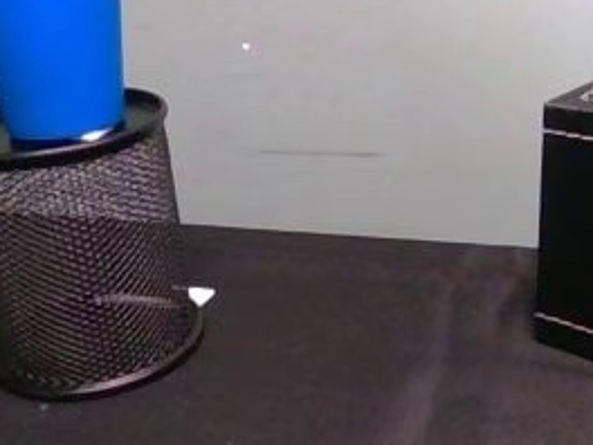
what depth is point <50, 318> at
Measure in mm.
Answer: Approximately 320mm
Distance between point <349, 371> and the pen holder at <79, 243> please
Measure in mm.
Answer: Approximately 112mm
